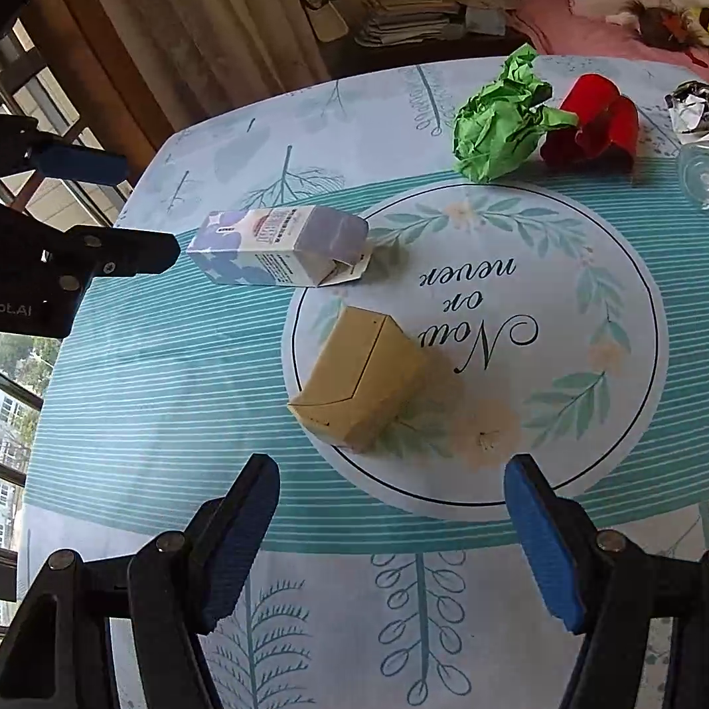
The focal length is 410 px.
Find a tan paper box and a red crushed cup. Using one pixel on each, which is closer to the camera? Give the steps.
Tan paper box: pixel (361, 377), depth ≈ 17.0 cm
Red crushed cup: pixel (593, 125), depth ≈ 20.5 cm
Comparison: 17.0 < 20.5
Closer to the camera: tan paper box
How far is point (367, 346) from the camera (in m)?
0.177
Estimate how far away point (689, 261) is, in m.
0.188
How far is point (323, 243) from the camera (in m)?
0.204
